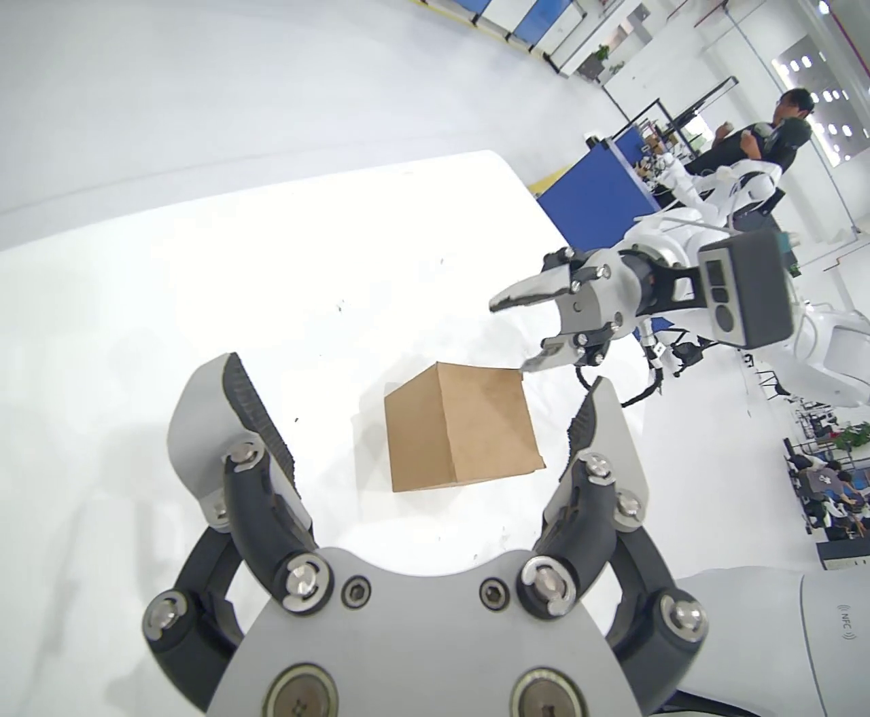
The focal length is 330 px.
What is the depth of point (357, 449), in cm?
25.7
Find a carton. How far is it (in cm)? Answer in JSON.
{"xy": [462, 428], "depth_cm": 22.1}
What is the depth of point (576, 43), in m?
5.185
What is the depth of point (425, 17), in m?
3.047
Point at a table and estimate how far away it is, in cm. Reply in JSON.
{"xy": [204, 271], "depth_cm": 23.9}
